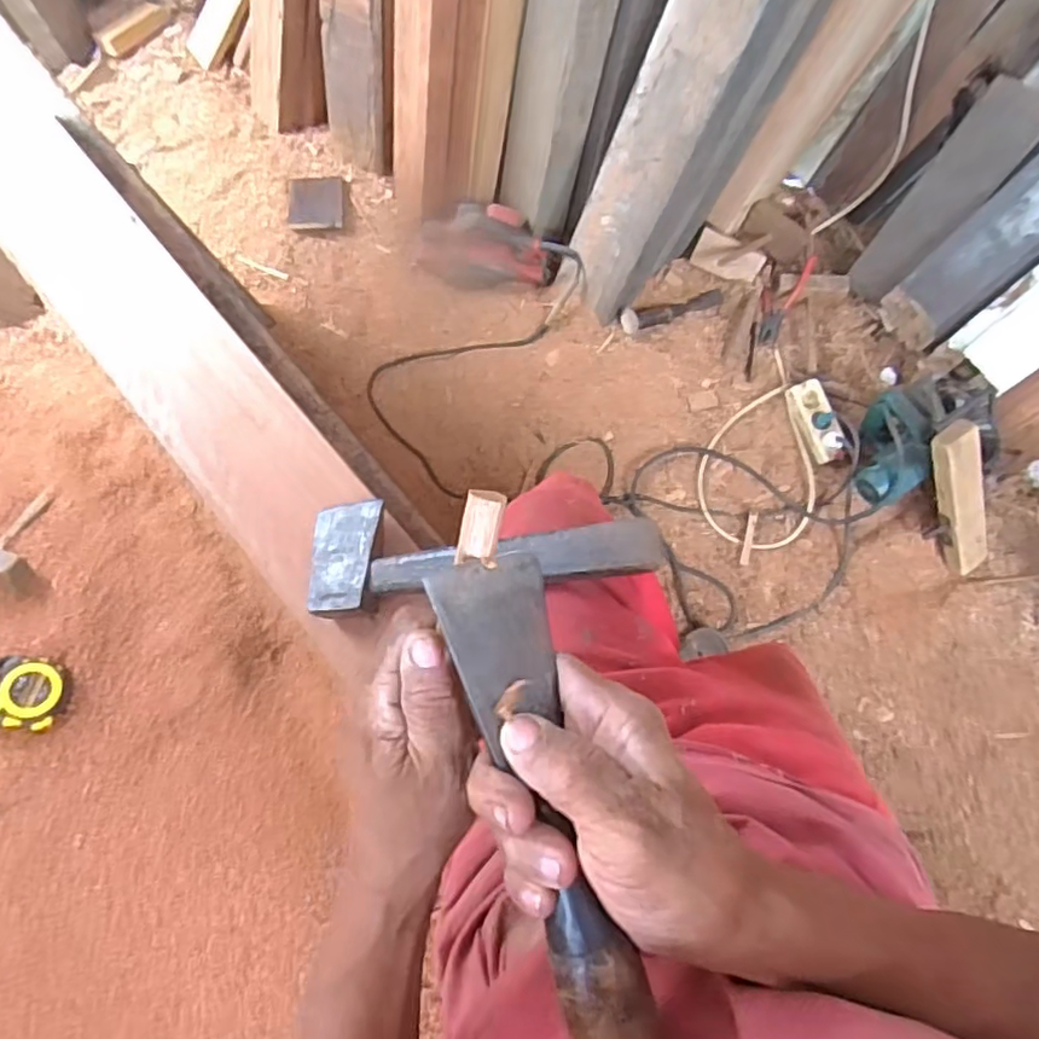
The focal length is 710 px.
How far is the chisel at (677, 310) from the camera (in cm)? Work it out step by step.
Edge pixels: (620, 326), (722, 292)
Physical size across the view ≈ 21.5 cm
Apparent size = sqrt((722 - 620)^2 + (326 - 292)^2) = 108 px
Distance from the camera = focal length * physical size / apparent size = 710 * 21.5 / 108 = 141.3 cm
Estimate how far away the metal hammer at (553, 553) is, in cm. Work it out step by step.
Edge pixels: (309, 573), (655, 525)
Physical size across the view ≈ 30.0 cm
Apparent size = sqrt((655 - 309)^2 + (573 - 525)^2) = 349 px
Distance from the camera = focal length * physical size / apparent size = 710 * 30.0 / 349 = 61.0 cm
